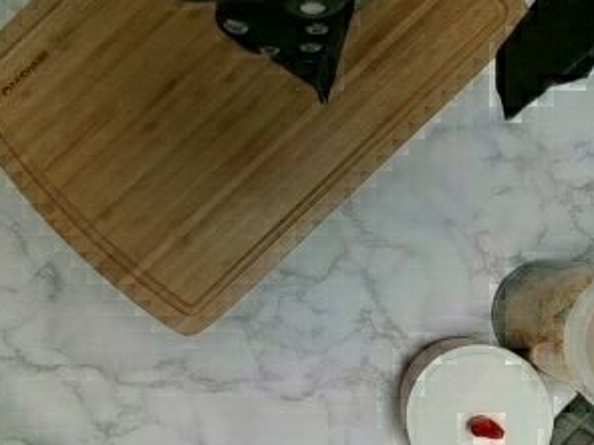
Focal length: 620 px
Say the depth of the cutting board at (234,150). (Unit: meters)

0.521 m

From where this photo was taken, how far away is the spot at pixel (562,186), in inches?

21.3 in

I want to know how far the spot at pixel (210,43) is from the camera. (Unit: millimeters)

523 mm

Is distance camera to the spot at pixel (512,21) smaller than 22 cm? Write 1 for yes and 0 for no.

0

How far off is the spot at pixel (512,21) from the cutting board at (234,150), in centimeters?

26.4 cm

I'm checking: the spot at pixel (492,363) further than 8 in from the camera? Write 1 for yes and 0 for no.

1

